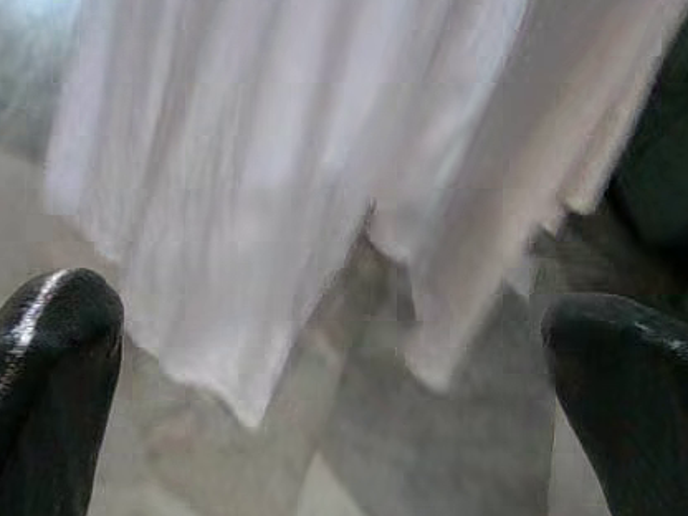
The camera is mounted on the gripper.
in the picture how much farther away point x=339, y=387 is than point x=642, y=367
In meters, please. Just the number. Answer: 0.796
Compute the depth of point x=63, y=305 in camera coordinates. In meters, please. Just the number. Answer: 0.082
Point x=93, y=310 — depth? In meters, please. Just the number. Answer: 0.087
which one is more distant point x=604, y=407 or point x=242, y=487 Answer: point x=242, y=487
